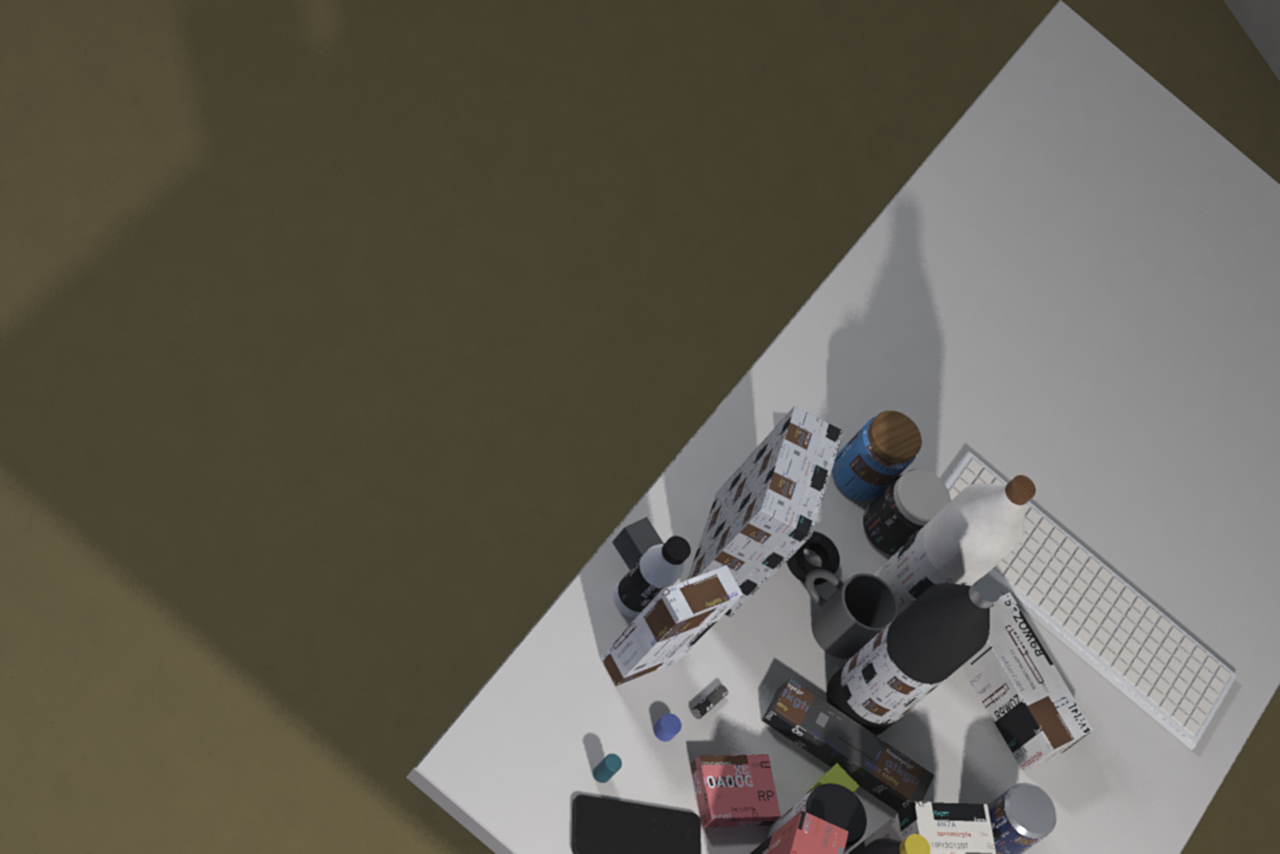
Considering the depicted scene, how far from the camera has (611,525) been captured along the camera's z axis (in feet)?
14.428

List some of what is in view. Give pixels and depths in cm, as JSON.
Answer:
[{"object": "box", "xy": [1024, 689], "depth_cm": 332.8}, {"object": "keyboard", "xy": [1106, 620], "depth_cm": 349.4}]

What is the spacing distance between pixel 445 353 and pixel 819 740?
4.537 ft

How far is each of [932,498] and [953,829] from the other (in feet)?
1.493

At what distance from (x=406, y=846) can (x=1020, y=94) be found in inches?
53.01

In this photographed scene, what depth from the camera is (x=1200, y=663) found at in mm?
3522

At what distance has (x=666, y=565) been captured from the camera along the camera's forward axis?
3.161 m

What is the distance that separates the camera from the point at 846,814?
10.188 feet

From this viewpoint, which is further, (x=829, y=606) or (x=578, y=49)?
(x=578, y=49)

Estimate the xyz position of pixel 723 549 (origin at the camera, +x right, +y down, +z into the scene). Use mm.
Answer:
(93, 137, 3198)

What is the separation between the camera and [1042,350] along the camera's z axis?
368.5 cm

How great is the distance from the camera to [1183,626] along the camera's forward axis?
3559mm

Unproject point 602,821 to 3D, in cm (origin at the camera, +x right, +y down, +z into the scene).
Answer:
(-4.1, 42.8, 310.2)

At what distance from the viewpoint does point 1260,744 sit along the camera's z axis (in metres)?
4.689

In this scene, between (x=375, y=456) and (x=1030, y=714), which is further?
(x=375, y=456)

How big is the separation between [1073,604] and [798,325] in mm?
481

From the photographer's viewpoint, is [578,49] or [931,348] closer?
[931,348]

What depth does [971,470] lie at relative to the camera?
3.524 metres
